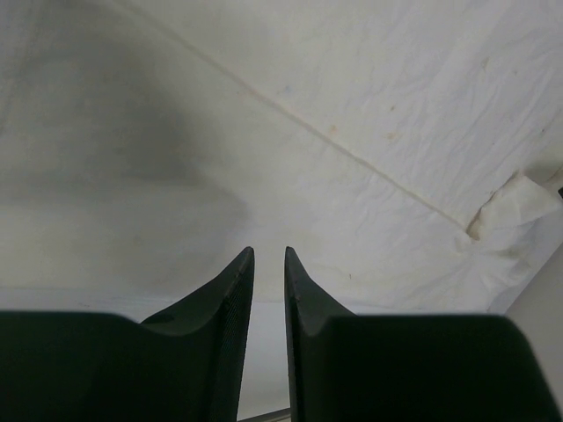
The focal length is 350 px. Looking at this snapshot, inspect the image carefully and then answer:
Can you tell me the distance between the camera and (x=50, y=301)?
150 mm

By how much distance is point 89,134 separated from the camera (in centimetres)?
12.6

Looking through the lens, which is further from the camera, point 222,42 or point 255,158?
point 255,158

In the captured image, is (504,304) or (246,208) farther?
(504,304)

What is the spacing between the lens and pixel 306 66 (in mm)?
162

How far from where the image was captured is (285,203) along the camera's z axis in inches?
7.84

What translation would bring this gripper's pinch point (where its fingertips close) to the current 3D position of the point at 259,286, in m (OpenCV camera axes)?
(-0.008, 0.030, 0.073)

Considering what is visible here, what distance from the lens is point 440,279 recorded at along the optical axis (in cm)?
39.4

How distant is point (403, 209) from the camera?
27.4 cm

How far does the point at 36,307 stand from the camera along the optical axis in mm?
147

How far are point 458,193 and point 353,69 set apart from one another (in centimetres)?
19.4

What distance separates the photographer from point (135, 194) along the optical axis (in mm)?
147

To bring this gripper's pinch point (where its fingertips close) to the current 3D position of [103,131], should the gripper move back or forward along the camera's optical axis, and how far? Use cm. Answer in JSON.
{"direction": "back", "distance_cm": 2.1}

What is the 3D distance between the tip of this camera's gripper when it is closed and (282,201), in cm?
5.4

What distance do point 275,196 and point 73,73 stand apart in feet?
0.358

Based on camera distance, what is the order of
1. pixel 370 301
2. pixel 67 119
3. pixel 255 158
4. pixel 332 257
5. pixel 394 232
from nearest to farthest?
pixel 67 119
pixel 255 158
pixel 332 257
pixel 394 232
pixel 370 301

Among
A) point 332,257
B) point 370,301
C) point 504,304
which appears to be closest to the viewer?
point 332,257

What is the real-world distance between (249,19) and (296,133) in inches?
2.32

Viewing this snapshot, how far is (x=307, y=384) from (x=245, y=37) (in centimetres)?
13.2

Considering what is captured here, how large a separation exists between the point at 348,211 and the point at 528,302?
68.0 centimetres

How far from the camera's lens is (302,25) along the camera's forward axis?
0.150 m

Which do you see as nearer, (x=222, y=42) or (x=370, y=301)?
(x=222, y=42)

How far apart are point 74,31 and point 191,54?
39 mm

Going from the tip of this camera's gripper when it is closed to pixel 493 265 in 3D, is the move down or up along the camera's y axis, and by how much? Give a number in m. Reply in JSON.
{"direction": "down", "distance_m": 0.056}

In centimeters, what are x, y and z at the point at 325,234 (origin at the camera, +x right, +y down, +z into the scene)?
(3.0, 1.4, 23.4)

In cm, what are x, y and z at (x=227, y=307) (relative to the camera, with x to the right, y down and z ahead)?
(-1.3, 2.3, 8.4)

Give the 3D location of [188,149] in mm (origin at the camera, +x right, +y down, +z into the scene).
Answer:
(-40, -28, 150)
